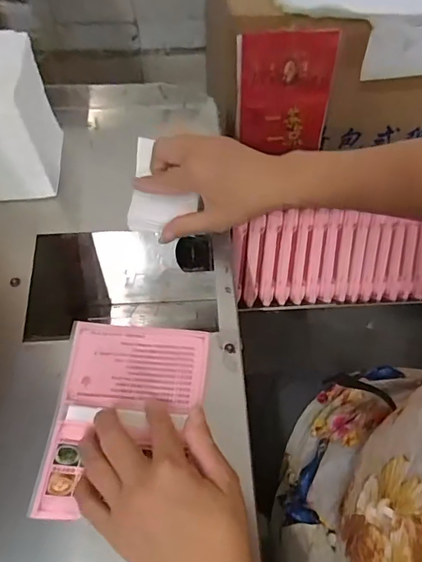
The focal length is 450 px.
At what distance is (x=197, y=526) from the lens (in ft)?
0.882

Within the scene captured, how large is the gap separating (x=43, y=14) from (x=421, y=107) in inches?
27.51

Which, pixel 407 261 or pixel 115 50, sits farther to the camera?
pixel 115 50

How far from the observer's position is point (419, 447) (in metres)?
0.235

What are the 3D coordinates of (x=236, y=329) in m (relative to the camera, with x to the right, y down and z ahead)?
(0.025, 0.048, 0.410)

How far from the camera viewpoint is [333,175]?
403 millimetres

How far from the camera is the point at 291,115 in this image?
25.27 inches

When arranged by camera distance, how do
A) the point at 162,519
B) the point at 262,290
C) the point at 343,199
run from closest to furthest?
the point at 162,519
the point at 343,199
the point at 262,290

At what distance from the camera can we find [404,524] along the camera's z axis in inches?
8.35

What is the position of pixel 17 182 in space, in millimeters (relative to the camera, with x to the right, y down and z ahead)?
(-190, -93, 469)

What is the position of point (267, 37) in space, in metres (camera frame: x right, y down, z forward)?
(0.072, -0.283, 0.560)

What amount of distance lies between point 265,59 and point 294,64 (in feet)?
0.123

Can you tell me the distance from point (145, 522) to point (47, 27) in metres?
0.937

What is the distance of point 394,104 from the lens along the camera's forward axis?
2.171 feet

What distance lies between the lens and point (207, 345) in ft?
1.281

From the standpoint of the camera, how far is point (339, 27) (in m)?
0.550

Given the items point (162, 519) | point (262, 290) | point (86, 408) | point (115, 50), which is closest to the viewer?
point (162, 519)

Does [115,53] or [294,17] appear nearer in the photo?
[294,17]

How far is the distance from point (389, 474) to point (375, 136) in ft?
1.934

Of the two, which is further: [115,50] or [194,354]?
[115,50]

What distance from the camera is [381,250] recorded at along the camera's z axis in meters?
0.535

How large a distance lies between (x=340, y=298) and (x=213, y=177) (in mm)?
229

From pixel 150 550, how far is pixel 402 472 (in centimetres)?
16.4
